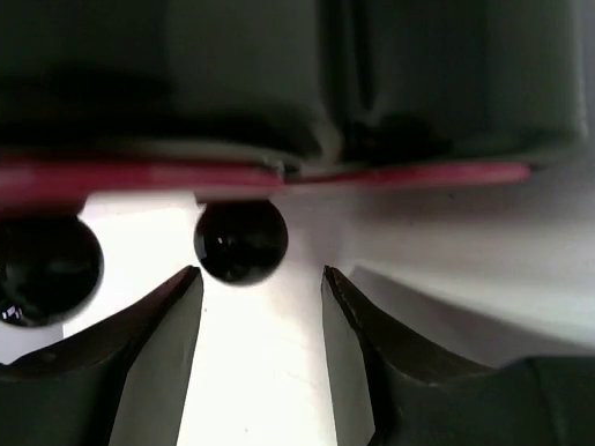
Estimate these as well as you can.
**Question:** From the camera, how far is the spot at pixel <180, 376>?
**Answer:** Roughly 11.7 cm.

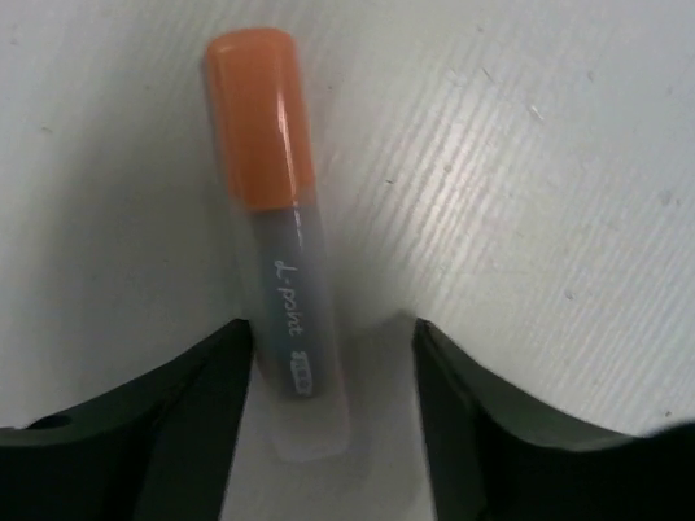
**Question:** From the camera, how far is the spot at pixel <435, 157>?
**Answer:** Roughly 14.6 cm.

